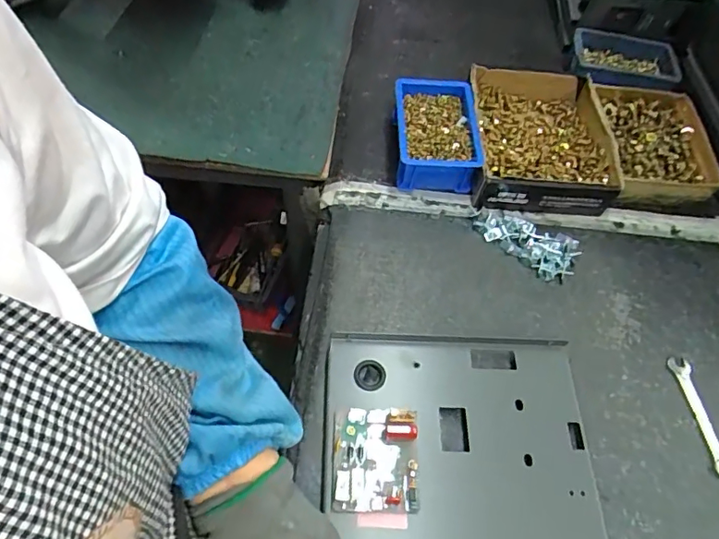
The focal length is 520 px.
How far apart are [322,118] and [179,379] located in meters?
0.489

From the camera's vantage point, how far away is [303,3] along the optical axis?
0.777 metres

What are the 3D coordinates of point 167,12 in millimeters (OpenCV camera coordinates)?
(-290, -389, 785)

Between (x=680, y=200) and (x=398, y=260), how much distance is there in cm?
38.7

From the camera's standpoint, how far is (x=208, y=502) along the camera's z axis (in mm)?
328

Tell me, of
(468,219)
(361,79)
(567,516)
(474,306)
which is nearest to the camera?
(567,516)

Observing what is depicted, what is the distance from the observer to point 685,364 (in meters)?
0.552

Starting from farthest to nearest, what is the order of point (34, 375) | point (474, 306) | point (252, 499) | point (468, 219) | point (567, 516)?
point (468, 219), point (474, 306), point (567, 516), point (252, 499), point (34, 375)

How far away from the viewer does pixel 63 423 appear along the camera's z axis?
176mm

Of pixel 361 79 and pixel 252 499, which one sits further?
pixel 361 79

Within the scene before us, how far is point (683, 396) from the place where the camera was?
1.744 ft

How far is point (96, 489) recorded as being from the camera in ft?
0.609

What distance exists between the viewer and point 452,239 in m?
0.598

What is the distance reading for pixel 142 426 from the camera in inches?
8.44

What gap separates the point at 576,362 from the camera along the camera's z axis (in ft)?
1.752

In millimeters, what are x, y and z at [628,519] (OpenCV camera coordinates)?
(239, 222, 462)

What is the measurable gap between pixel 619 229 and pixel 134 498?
0.614 meters

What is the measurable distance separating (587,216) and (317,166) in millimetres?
339

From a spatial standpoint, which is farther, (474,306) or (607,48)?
(607,48)

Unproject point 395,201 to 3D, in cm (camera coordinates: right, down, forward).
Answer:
(4.2, -8.0, 61.3)

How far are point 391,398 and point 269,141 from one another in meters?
0.361

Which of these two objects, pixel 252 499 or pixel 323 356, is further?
pixel 323 356

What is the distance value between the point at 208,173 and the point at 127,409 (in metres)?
0.486
